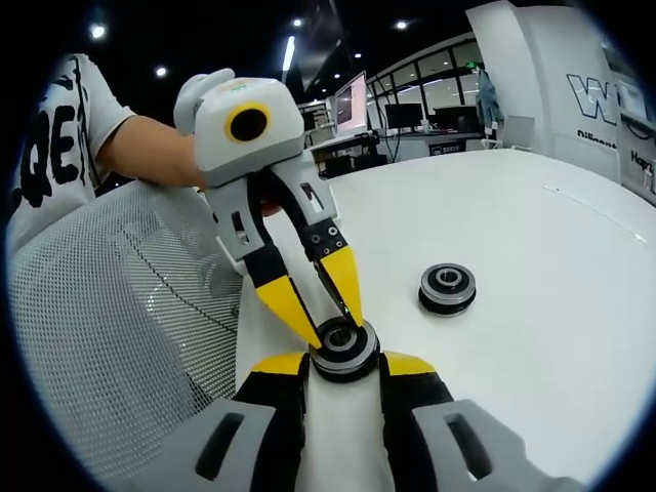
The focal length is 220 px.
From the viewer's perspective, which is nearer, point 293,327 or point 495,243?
point 293,327

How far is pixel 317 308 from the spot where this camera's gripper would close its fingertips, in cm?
5.7

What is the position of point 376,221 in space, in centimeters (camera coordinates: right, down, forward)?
(5.5, -4.2, 29.7)

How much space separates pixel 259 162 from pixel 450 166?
0.547m

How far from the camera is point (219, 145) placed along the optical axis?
103mm

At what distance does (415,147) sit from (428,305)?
7.088ft

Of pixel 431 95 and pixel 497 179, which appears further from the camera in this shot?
pixel 431 95

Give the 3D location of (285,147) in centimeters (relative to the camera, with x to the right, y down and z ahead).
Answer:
(-3.5, -7.1, 13.1)

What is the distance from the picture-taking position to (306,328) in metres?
0.114

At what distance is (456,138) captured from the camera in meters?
1.669

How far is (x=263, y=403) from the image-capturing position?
0.062 m

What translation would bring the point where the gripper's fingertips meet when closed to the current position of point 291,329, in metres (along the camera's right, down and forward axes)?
(-0.040, -0.001, 0.036)

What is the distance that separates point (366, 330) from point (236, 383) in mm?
102

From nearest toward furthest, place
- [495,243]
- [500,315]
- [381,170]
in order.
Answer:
1. [500,315]
2. [495,243]
3. [381,170]

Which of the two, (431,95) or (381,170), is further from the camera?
(431,95)

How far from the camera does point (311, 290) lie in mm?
199

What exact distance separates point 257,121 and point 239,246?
0.076m

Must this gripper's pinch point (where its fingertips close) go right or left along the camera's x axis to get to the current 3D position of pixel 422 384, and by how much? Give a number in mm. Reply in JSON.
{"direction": "right", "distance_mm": 31}

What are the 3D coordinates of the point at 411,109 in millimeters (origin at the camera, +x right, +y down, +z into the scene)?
(875, -1676, 2043)

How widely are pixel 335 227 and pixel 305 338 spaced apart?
0.069 metres

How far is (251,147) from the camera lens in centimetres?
11.6

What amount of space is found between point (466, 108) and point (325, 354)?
331.4 centimetres

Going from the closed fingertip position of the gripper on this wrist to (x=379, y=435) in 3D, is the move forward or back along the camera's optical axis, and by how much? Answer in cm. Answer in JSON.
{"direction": "back", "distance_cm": 4.6}

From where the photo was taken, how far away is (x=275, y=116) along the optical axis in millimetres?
108

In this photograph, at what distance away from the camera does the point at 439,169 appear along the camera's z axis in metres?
0.495

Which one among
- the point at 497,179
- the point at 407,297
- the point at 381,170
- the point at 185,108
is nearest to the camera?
the point at 185,108

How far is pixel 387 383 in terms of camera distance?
7.7cm
